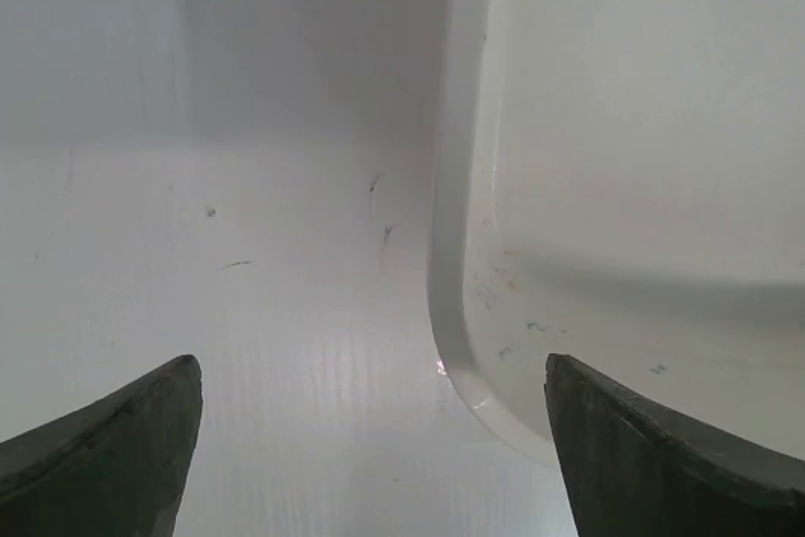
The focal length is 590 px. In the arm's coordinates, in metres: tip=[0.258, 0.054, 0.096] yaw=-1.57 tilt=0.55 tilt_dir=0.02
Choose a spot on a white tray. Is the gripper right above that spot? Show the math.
White tray: pixel (646, 208)
Going straight down, the gripper lands at: (376, 276)
Gap right in the image ≈ 0.101 m
Gap up in the image ≈ 0.027 m
Image right, in the arm's axes = (cos(yaw), sin(yaw)) = (cos(-1.57), sin(-1.57)) = (0.001, -1.000)
Image up, in the arm's axes = (-sin(yaw), cos(yaw)) = (1.000, 0.001)
Move = gap right × image right + gap up × image up = 0.101 × (0.001, -1.000) + 0.027 × (1.000, 0.001) = (0.027, -0.101) m
Goal = tip + move = (0.258, 0.054) + (0.027, -0.101) = (0.285, -0.047) m
Distance to move = √(0.027² + (-0.101)²) = 0.105 m
Lined up (within 0.02 m)? 0.105 ≥ 0.02, so no
